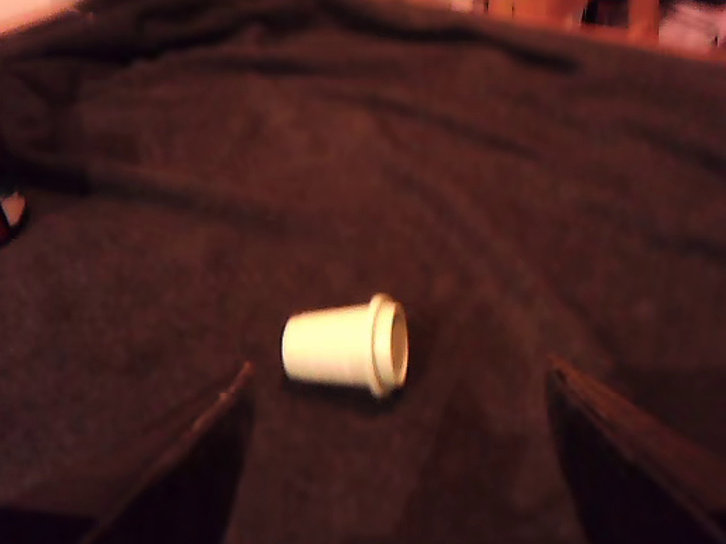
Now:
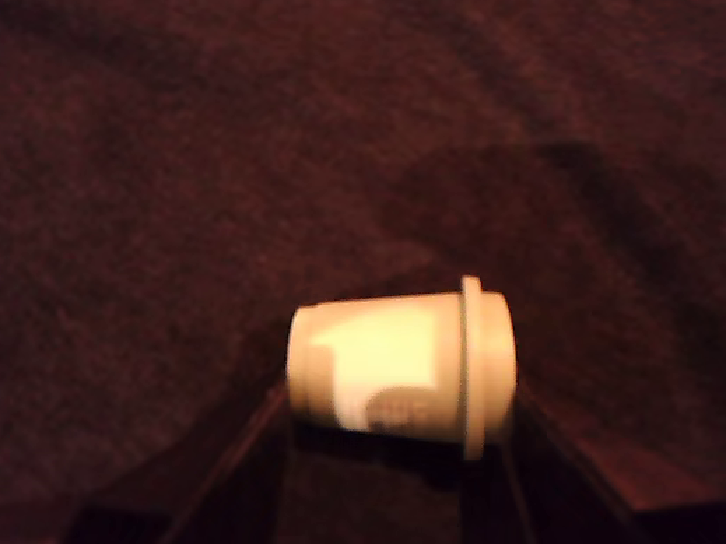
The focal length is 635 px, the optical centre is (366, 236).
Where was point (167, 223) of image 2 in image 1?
[245, 295]
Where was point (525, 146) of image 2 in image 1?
[458, 247]
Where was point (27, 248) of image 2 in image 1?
[171, 310]
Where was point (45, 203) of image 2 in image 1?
[182, 289]
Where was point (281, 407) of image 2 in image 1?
on the gripper
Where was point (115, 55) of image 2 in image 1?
[224, 217]
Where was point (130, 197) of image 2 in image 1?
[227, 285]
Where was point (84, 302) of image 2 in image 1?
[199, 334]
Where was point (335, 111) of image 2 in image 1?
[345, 236]
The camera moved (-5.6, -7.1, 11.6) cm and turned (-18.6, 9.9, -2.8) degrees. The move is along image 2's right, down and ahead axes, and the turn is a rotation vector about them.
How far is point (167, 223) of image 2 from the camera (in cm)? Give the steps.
In image 1: (245, 295)
Lens distortion: small
With the camera's turn undone = (245, 295) rotated by (18.6, -9.9, 2.8) degrees = (123, 74)
Parallax in y = 74 - 223 = -149 px
Pixels from centre = 74 - 236 = -162 px
Depth = (focal length * move down - pixels from centre * move ahead) / parallax = (635 * (-7.1) - (-162) * 11.6) / (-149) = (-4508.5 - (-1879.2)) / (-149) = -2629.3 / (-149) = 17.6 cm
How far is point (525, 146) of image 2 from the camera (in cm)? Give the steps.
In image 1: (458, 247)
Lens distortion: small
With the camera's turn undone = (458, 247) rotated by (18.6, -9.9, 2.8) degrees = (353, 37)
Parallax in x = 353 - 525 = -172 px
Pixels from centre = 353 - 366 = -13 px
Depth = (focal length * move right - pixels from centre * move ahead) / parallax = (635 * (-5.6) - (-13) * 11.6) / (-172) = (-3556 - (-150.8)) / (-172) = -3405.2 / (-172) = 19.8 cm
